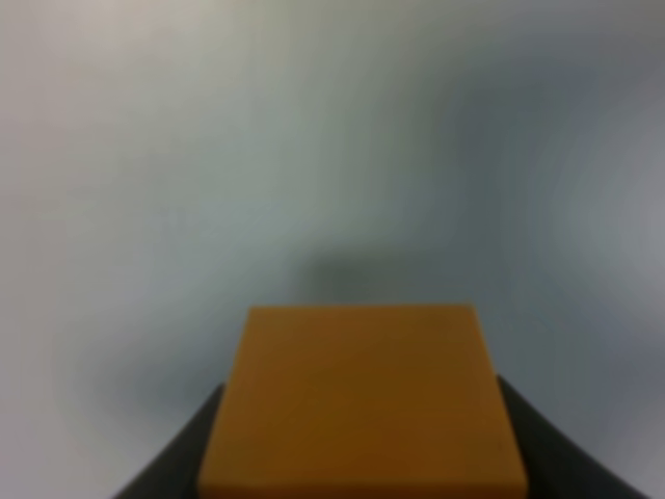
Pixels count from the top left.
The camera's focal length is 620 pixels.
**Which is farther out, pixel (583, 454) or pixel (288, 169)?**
Pixel (288, 169).

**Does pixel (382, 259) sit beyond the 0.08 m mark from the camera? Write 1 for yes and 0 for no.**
1

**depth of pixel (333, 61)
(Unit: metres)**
About 0.134 m.

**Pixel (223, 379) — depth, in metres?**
About 0.160 m.

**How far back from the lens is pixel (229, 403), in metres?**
About 0.102 m.

